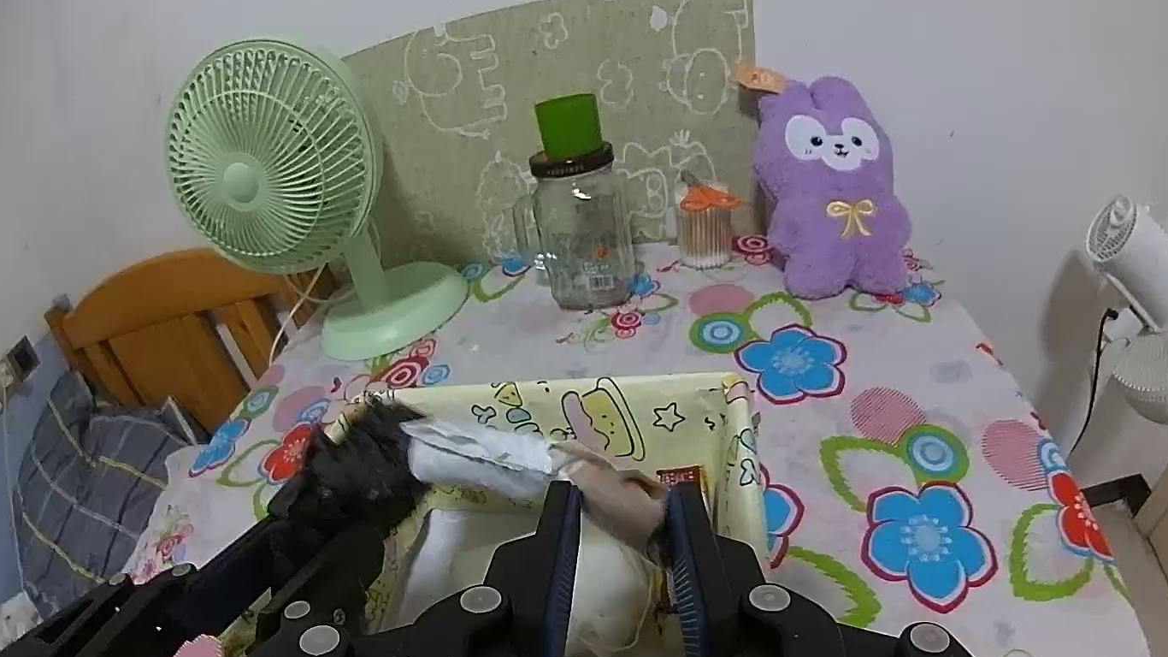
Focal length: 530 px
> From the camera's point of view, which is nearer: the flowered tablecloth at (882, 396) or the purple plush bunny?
the flowered tablecloth
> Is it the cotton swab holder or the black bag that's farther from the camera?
the cotton swab holder
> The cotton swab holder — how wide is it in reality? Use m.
0.054m
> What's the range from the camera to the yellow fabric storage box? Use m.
0.231m
